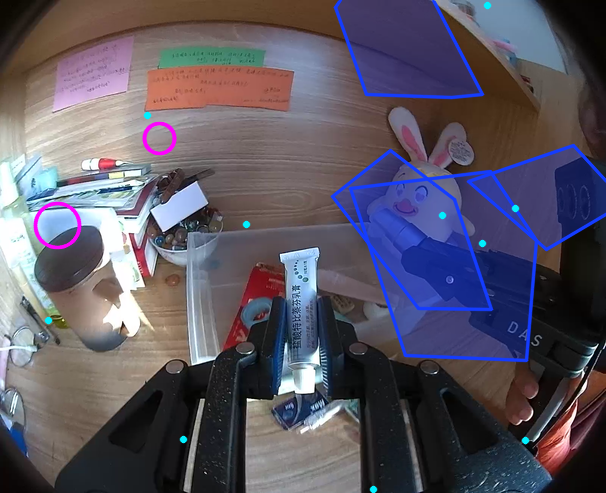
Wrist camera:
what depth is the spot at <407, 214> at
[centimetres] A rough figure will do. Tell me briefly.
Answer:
About 35 centimetres.
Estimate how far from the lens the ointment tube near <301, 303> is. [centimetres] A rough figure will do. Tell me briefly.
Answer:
12 centimetres, roughly.
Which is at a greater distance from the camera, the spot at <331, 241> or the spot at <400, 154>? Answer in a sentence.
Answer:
The spot at <400, 154> is more distant.
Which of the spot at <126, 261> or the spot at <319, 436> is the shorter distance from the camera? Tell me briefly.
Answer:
The spot at <319, 436>.
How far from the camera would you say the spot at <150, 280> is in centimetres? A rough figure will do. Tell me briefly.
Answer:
27 centimetres.
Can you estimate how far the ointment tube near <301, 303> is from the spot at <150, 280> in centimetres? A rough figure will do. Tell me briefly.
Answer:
Somewhere around 26 centimetres.
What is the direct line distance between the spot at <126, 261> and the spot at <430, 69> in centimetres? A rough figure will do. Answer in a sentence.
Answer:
They're about 56 centimetres apart.
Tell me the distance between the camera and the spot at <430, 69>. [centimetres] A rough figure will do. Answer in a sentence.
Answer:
The spot at <430, 69> sits about 28 centimetres away.
